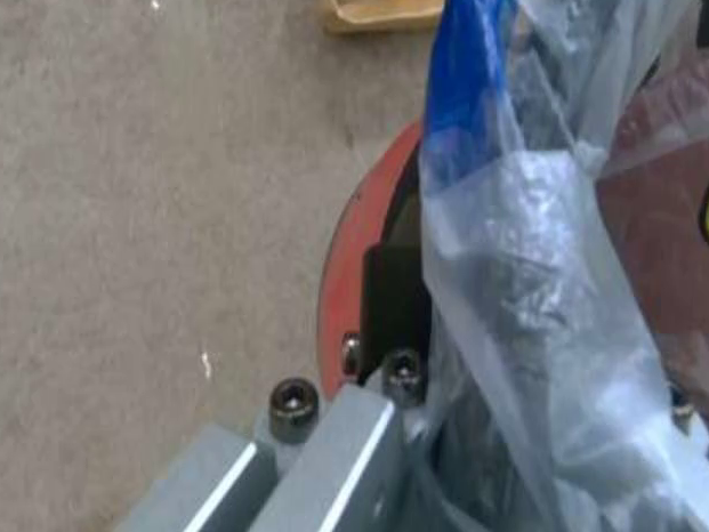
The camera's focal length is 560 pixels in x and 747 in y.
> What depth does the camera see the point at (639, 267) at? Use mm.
163 mm
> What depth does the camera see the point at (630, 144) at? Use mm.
147 mm
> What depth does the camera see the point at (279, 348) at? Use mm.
433 mm
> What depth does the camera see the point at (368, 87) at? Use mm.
487 mm
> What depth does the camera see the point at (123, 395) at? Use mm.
406 mm
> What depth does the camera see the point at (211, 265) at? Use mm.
434 mm
